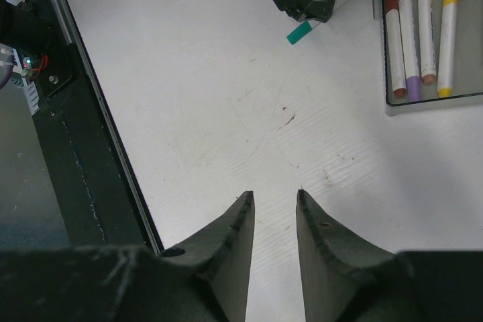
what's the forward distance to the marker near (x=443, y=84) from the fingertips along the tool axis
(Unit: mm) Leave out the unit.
158
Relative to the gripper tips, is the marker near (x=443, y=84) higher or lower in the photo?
Higher.
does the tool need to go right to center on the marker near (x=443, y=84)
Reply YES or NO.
YES.
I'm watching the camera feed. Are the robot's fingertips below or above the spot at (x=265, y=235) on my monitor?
Above.
